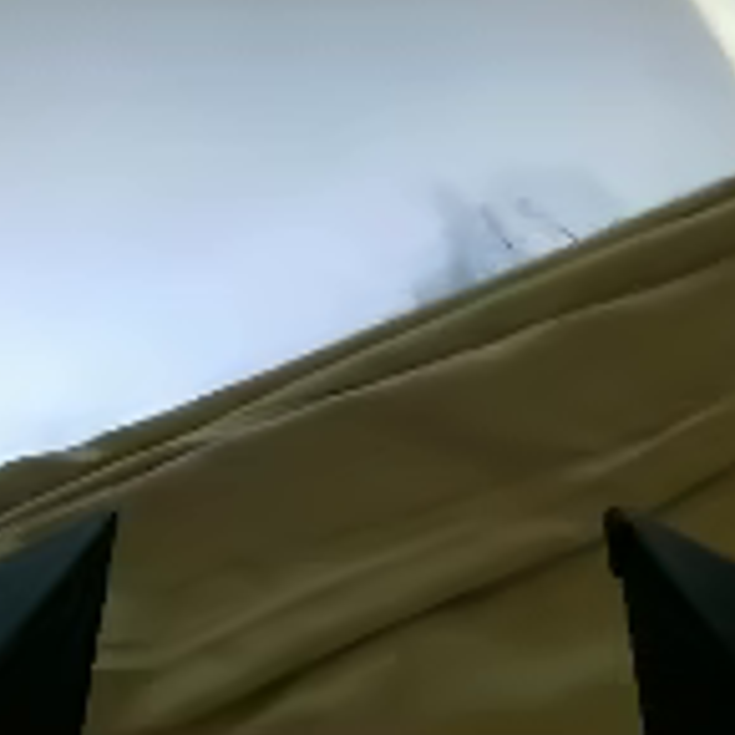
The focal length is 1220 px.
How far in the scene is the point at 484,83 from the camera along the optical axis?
1.932 feet

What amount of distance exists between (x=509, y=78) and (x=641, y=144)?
71 mm

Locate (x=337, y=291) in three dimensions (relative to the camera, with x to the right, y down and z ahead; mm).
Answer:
(-13, -33, 531)

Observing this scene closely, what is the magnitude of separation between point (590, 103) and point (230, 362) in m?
0.22

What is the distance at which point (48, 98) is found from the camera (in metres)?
0.54

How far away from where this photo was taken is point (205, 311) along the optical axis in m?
0.52

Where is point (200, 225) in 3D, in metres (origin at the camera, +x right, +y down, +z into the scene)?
(-0.073, -0.062, 0.531)

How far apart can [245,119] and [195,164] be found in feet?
0.11

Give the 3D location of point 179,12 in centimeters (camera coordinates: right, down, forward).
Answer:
(-8.9, -16.8, 57.3)

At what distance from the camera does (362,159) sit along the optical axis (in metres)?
0.56

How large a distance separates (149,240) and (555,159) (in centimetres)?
19.5

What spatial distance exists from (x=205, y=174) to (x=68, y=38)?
9.5cm

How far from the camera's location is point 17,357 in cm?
49.2

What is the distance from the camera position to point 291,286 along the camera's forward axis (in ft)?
1.74

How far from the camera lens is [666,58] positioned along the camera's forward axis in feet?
2.00

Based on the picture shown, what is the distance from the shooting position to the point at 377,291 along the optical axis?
0.53 m

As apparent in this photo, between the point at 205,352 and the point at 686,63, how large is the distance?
0.29 m

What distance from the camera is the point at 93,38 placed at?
560mm
